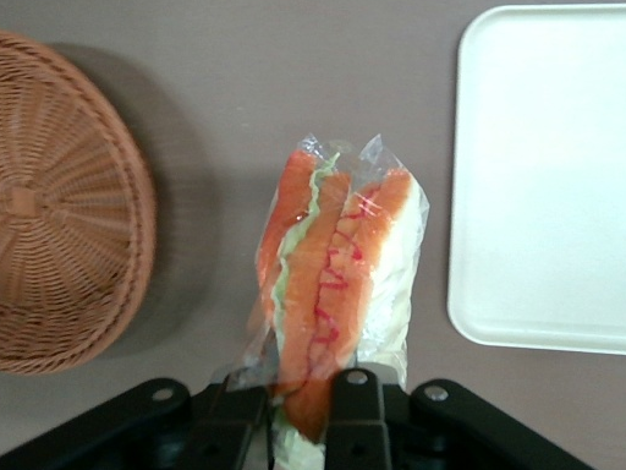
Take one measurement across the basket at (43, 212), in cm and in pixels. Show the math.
True size: about 26.5 cm
Edge pixels: (57, 54), (57, 370)
Size in pixels = 370 - 54 = 316 px
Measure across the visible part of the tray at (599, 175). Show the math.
True size: about 27.1 cm
Edge pixels: (593, 5), (593, 351)
Size in pixels = 351 - 5 = 346 px
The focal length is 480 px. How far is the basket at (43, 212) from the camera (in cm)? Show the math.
Depth = focal length * true size / size in pixels = 480 * 26.5 / 316 = 40.3 cm
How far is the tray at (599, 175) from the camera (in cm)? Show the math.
Depth = focal length * true size / size in pixels = 480 * 27.1 / 346 = 37.6 cm
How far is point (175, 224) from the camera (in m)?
0.426
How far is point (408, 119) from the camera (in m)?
0.379
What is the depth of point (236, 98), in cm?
39.8
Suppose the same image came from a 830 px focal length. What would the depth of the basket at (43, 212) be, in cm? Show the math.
Depth = focal length * true size / size in pixels = 830 * 26.5 / 316 = 69.6 cm
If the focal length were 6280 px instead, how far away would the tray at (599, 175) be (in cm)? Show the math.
Depth = focal length * true size / size in pixels = 6280 * 27.1 / 346 = 491.9 cm
